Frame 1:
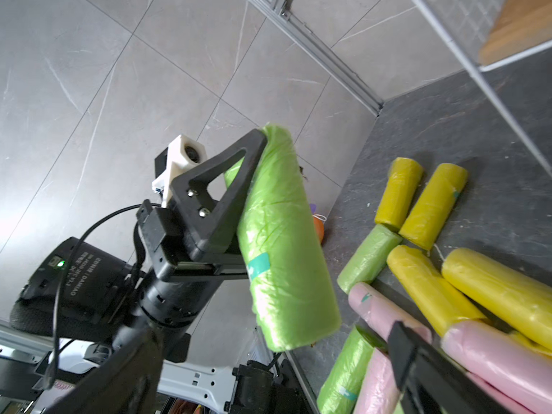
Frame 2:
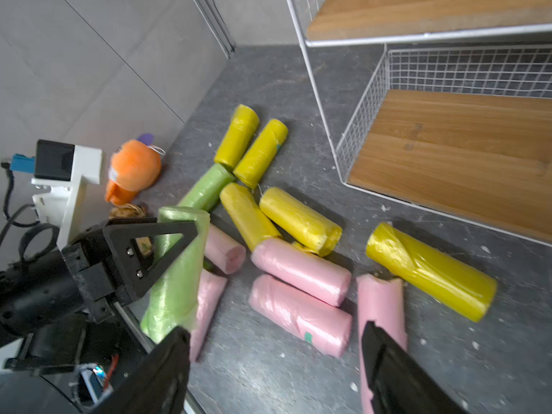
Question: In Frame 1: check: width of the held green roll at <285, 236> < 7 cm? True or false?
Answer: true

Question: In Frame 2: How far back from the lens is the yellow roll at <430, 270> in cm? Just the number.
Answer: 27

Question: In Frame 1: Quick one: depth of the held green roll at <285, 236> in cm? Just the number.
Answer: 14

